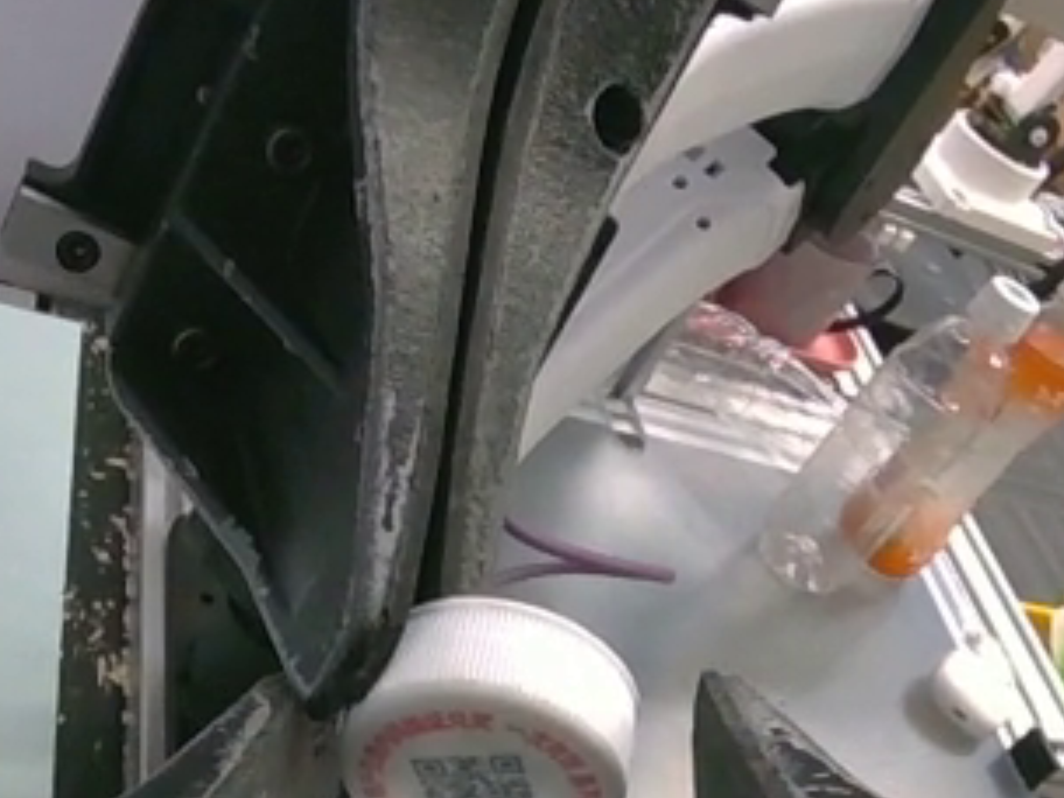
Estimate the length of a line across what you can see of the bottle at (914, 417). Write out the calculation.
Physical span ~ 21.8 cm
Opposite edges: (783, 580), (1021, 286)
Apparent span = sqrt((1021 - 783)**2 + (580 - 286)**2) = 378 px
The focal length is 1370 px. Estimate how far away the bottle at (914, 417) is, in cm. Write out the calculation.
Depth = focal length * physical span / apparent span = 1370 * 21.8 / 378 = 79.0 cm
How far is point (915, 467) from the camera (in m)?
0.78
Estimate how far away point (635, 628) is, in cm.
72.6
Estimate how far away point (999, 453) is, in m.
0.78
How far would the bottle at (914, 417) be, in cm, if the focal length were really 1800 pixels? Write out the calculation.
Depth = focal length * physical span / apparent span = 1800 * 21.8 / 378 = 103.8 cm
